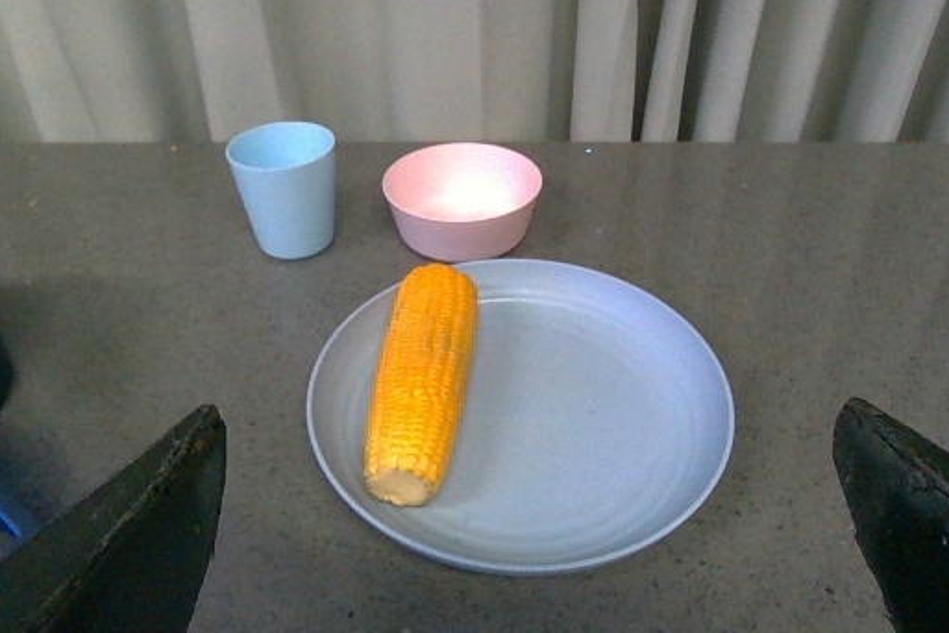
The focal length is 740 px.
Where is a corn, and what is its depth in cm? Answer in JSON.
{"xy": [420, 380], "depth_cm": 37.5}
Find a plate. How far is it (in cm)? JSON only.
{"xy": [596, 417], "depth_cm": 40.8}
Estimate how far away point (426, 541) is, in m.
0.337
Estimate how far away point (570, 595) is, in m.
0.326
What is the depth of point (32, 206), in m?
0.625
